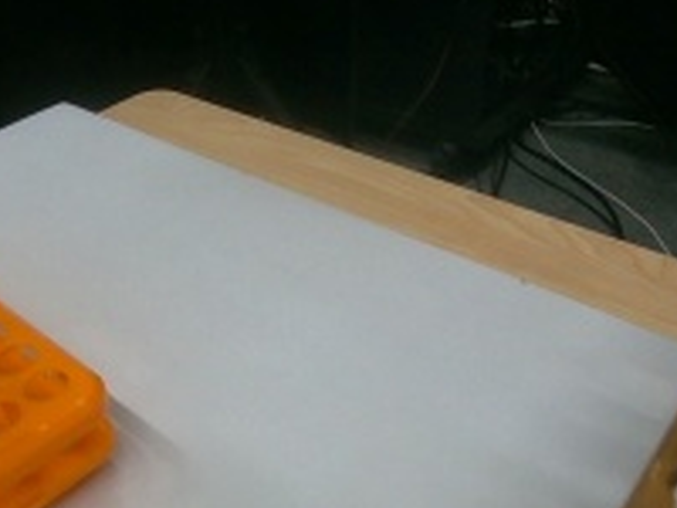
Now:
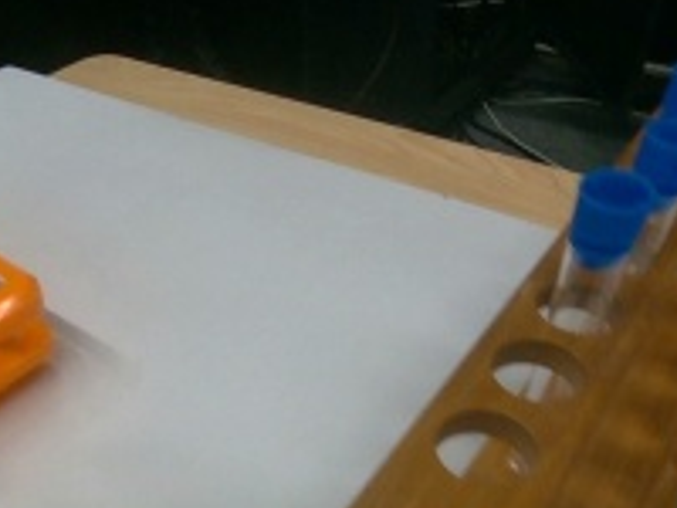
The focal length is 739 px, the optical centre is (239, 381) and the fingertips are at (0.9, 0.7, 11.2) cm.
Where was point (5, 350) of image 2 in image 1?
[69, 454]
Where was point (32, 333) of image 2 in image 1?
[95, 432]
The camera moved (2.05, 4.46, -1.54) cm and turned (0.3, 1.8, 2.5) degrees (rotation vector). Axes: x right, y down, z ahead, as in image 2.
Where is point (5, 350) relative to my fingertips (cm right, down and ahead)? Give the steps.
In image 1: (69, 454)
Lens distortion: small
Corrected for the turn = (69, 454) rotated by (-0.3, -1.8, -2.5) degrees = (48, 466)
Parallax in y = 466 - 350 = 116 px
Pixels from centre = 466 - 381 = 85 px
Depth = (focal length * move down - pixels from centre * move ahead) / parallax = (739 * 4.46 - 85 * (-1.54)) / 116 = (3295.94 - (-130.9)) / 116 = 3426.84 / 116 = 29.5 cm
Right of the camera = (x - centre x) * depth / focal length = (5 - 239) * 29.5 / 739 = -9.3 cm
Down from the camera = (y - centre y) * depth / focal length = (350 - 381) * 29.5 / 739 = -1.2 cm
Offset = (right, down, depth) - fingertips = (-9.3, -1.2, 29.5) - (0.9, 0.7, 11.2) = (-10.2, -1.9, 18.3) cm
Would closing now pinch that exact spot? no
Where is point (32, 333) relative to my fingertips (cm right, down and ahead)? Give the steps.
In image 1: (95, 432)
Lens distortion: small
Corrected for the turn = (95, 432) rotated by (-0.3, -1.8, -2.5) degrees = (73, 443)
Parallax in y = 443 - 333 = 110 px
Pixels from centre = 443 - 381 = 62 px
Depth = (focal length * move down - pixels from centre * move ahead) / parallax = (739 * 4.46 - 62 * (-1.54)) / 110 = (3295.94 - (-95.48)) / 110 = 3391.42 / 110 = 30.8 cm
Right of the camera = (x - centre x) * depth / focal length = (32 - 239) * 30.8 / 739 = -8.6 cm
Down from the camera = (y - centre y) * depth / focal length = (333 - 381) * 30.8 / 739 = -2.0 cm
Offset = (right, down, depth) - fingertips = (-8.6, -2.0, 30.8) - (0.9, 0.7, 11.2) = (-9.5, -2.7, 19.6) cm
Would closing now pinch that exact spot? no
